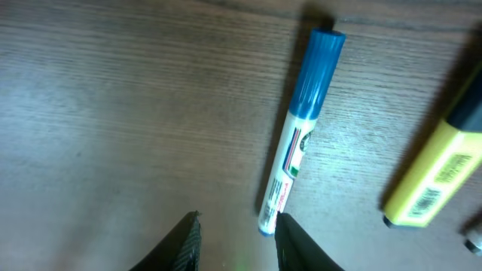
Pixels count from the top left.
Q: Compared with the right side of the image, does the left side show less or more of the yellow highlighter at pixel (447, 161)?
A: Less.
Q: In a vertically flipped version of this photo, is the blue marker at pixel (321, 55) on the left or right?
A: Right.
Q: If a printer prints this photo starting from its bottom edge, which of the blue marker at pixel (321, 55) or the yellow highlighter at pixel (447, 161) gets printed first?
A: The yellow highlighter.
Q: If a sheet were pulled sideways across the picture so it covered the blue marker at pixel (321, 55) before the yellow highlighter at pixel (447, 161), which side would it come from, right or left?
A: Left.
